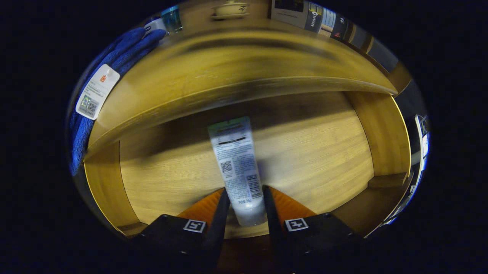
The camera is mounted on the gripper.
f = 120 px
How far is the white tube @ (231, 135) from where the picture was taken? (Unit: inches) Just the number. 4.9
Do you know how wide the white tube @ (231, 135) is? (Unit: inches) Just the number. 1.4
